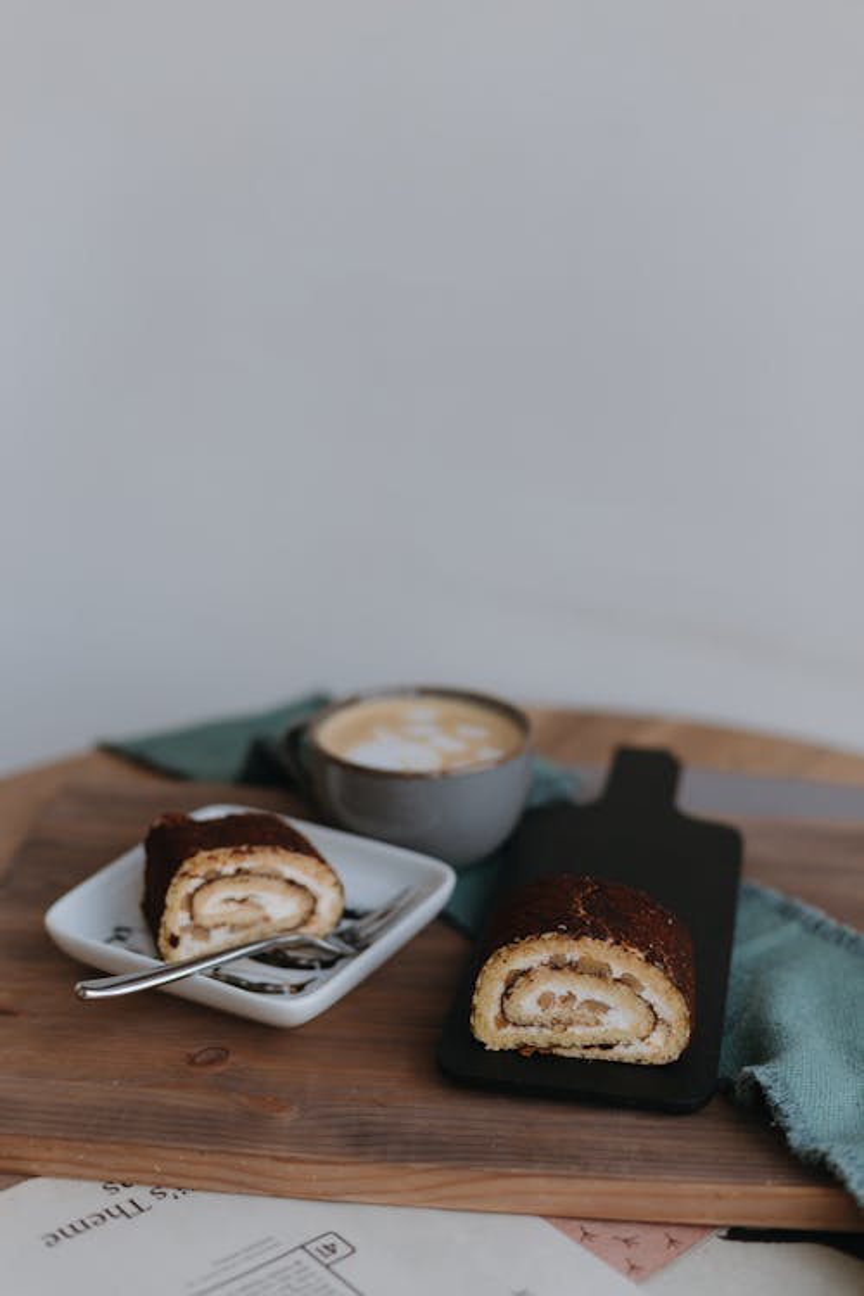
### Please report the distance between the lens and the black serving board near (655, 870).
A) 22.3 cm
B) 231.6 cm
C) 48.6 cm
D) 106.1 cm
D

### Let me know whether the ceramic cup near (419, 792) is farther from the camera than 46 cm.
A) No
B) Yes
B

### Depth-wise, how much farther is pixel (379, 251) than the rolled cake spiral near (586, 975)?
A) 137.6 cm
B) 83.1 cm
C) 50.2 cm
C

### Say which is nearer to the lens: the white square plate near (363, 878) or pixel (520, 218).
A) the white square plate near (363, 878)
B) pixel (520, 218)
A

